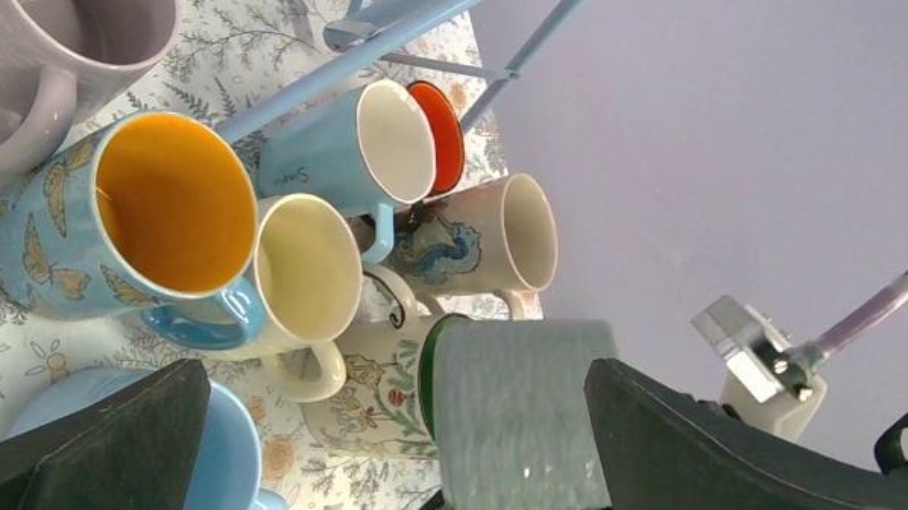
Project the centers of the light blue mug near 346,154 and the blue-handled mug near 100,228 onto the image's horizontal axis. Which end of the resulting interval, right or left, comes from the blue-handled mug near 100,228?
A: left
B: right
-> A: left
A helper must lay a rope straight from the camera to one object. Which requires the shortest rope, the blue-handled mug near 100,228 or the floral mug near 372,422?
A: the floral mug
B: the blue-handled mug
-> B: the blue-handled mug
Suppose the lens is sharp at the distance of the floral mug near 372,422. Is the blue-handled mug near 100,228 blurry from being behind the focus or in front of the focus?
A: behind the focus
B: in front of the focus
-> B: in front of the focus
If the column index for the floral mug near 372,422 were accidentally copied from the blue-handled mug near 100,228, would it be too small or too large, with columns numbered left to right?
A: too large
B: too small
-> B: too small
